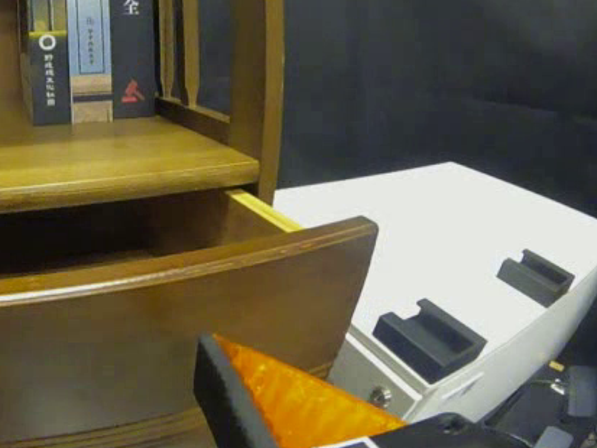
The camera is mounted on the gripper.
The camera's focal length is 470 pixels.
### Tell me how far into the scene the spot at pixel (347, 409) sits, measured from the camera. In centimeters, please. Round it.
Approximately 11 cm.

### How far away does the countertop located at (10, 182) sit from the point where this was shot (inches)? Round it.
The camera is 8 in from the countertop located at (10, 182).

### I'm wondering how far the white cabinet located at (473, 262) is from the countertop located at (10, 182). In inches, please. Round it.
~16 in

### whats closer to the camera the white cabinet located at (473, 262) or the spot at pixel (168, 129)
The spot at pixel (168, 129) is closer to the camera.

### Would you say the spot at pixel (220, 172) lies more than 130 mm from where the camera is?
Yep.

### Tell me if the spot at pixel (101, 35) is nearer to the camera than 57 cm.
Yep.

